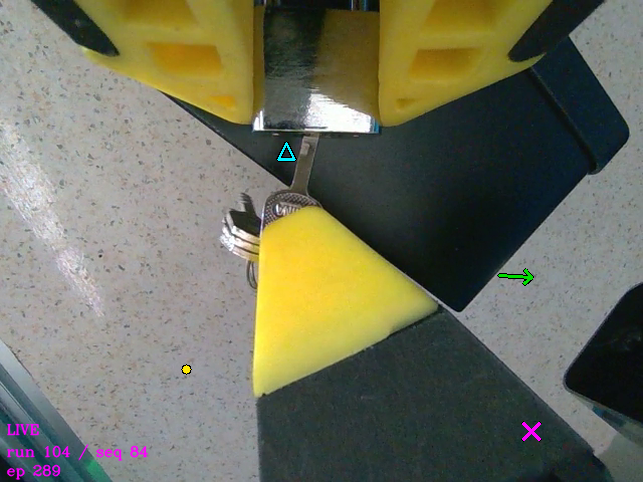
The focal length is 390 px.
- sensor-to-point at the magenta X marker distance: 0.061 m
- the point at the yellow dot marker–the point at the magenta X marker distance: 0.308 m
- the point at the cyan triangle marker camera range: 0.108 m
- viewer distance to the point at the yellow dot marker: 0.322 m
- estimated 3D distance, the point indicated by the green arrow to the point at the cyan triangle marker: 0.352 m
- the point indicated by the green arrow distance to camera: 0.380 m
